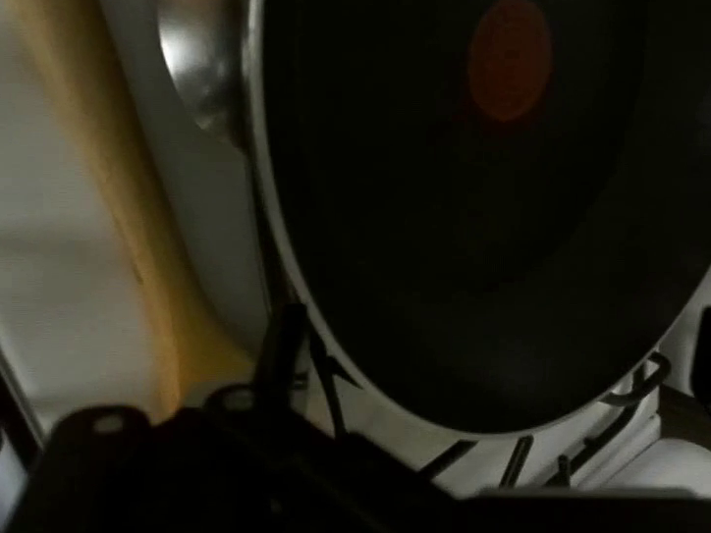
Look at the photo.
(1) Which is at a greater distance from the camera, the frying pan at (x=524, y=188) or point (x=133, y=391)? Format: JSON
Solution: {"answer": "frying pan at (x=524, y=188)"}
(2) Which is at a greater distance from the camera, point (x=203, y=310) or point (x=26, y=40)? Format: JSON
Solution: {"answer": "point (x=203, y=310)"}
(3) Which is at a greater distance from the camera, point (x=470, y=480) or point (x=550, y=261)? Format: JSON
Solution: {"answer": "point (x=470, y=480)"}
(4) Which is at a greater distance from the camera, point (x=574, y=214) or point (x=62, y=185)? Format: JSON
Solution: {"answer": "point (x=574, y=214)"}
